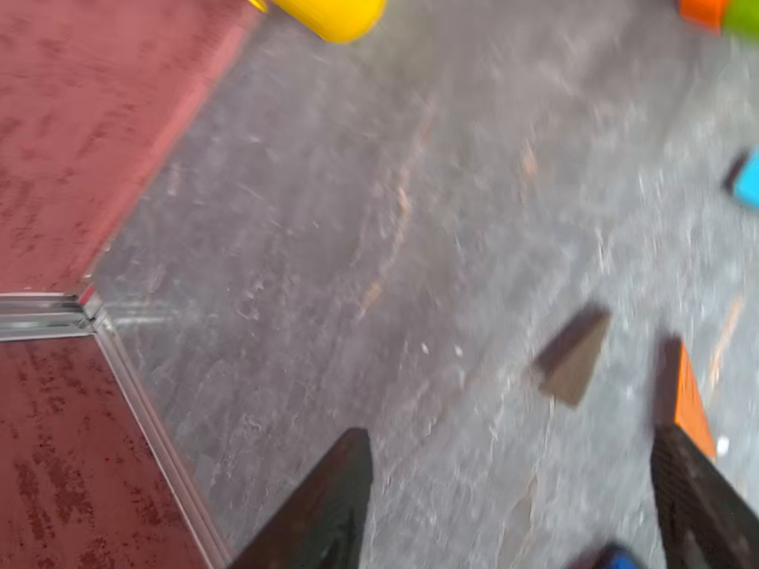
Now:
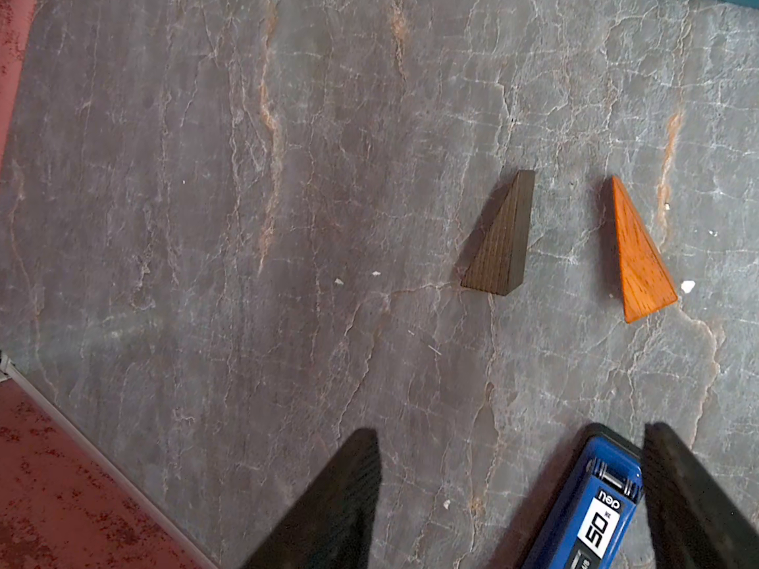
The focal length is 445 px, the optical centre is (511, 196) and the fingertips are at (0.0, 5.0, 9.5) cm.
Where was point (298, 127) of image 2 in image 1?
[425, 213]
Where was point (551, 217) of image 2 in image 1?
[619, 352]
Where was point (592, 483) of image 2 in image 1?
out of view
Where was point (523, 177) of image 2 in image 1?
[607, 317]
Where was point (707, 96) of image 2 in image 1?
out of view
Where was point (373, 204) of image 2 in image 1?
[472, 293]
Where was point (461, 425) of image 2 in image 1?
[500, 508]
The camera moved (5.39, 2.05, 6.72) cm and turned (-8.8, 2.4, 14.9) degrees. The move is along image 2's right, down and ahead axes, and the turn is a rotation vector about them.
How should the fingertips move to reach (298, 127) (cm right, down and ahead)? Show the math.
Same point in image 1: (425, 213)
Lens distortion: small
Without the rotation = (425, 213) rotated by (8.8, -2.4, -14.9) degrees = (404, 169)
Shift in x = 404 - 298 = 106 px
Pixels from centre = 404 - 511 = -107 px
Depth = (focal length * move right - pixels from centre * move ahead) / shift = (445 * 5.39 - (-107) * 6.72) / 106 = (2398.55 - (-719.04)) / 106 = 3117.59 / 106 = 29.4 cm
Right of the camera ~ -14.1 cm
Down from the camera ~ -4.3 cm
From the fingertips = (right, down, depth) - fingertips = (-14.1, -4.3, 29.4) - (0.0, 5.0, 9.5) = (-14.1, -9.3, 19.9) cm
Between the fingers? no
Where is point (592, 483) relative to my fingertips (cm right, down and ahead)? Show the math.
Same point in image 1: out of view, so can't triangulate
Depth by eye ~ 20.6 cm
Right of the camera ~ 3.7 cm
Down from the camera ~ 12.4 cm
From the fingertips = (right, down, depth) - fingertips = (3.7, 12.4, 20.6) - (0.0, 5.0, 9.5) = (3.7, 7.4, 11.1) cm
Between the fingers? no
